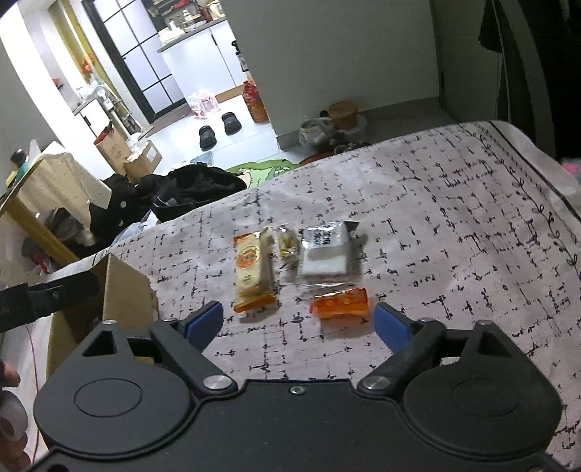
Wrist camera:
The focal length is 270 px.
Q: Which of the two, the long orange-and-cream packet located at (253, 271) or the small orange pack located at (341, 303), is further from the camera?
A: The long orange-and-cream packet.
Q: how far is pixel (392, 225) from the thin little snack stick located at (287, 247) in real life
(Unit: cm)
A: 12.0 centimeters.
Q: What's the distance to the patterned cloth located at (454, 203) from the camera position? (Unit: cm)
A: 26.9 centimeters.
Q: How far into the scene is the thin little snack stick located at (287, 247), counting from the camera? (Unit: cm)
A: 30.6 centimeters.
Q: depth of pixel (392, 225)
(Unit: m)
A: 0.287 meters.
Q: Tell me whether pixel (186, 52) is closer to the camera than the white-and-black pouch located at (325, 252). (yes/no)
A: No.
